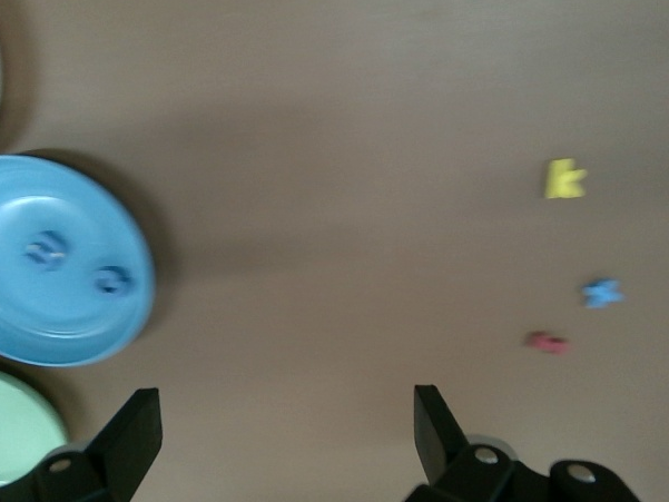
> In the camera view, which side of the yellow letter at (566, 179), left or right, faces away from the gripper?
Right.
> Taking the yellow letter at (566, 179) as zero, is the gripper's sideways error toward the camera's right or left?
Left.
